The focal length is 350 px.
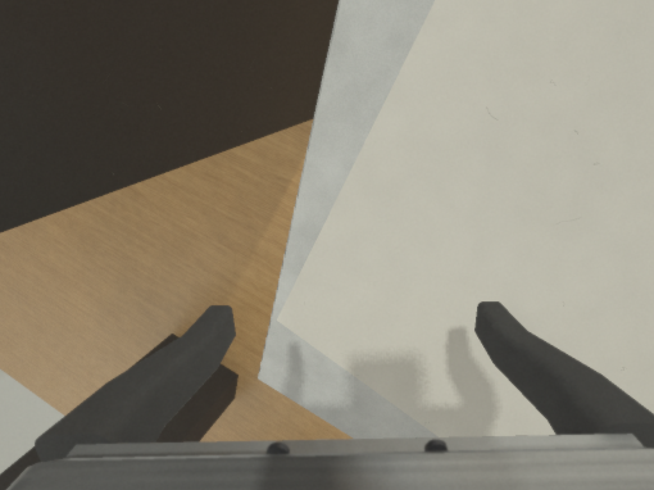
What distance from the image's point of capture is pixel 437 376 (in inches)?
9.20

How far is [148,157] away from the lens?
553 mm

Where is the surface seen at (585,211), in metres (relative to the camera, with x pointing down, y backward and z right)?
(-0.015, -0.145, 0.115)

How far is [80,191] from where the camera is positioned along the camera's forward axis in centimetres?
48.8

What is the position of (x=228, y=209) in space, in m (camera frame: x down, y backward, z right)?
(-0.138, -1.408, -0.373)

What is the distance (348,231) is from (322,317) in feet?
0.260

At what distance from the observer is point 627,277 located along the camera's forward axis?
0.490ft

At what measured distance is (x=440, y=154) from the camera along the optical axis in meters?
0.164

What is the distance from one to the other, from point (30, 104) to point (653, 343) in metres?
0.554

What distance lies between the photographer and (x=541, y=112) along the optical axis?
0.448 ft

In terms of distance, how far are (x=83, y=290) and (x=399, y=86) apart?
272.2 centimetres

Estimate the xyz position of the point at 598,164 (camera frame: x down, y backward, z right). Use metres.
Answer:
(-0.033, -0.135, 0.113)

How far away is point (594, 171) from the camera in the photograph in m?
0.137

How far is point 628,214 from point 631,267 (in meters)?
0.026

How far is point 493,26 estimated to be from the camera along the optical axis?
0.131 m

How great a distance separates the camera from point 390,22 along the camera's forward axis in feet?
0.489
